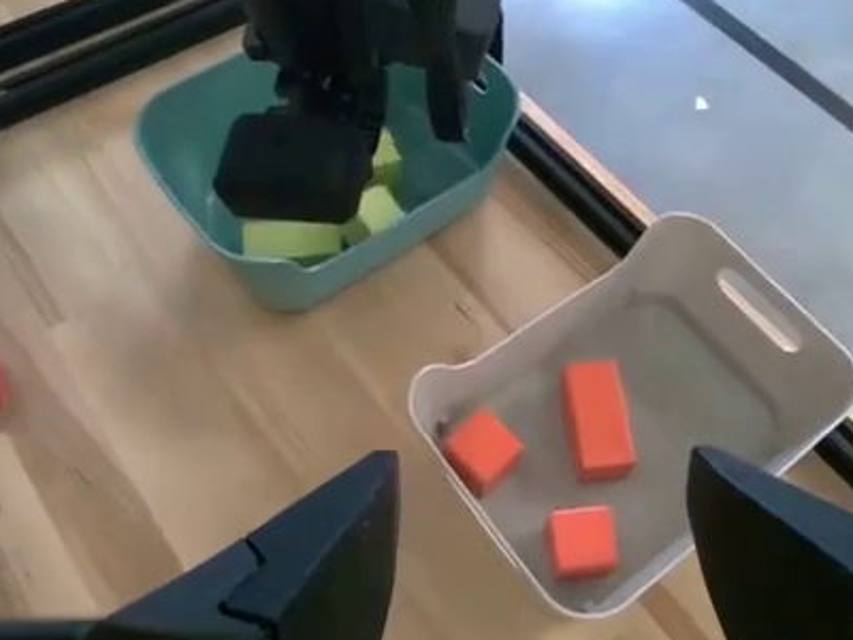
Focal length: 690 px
Given the yellow-green block located at <380, 214>, is the white bin located at <741, 376> left or right of it in the image? -> Right.
Image-space vertical direction of the yellow-green block located at <380, 214> relative to the white bin located at <741, 376>: up or down? -> Up.
After the gripper moves 10 cm in its pointing direction, are the fingertips short of the point level with the white bin located at <741, 376>? -> Yes.
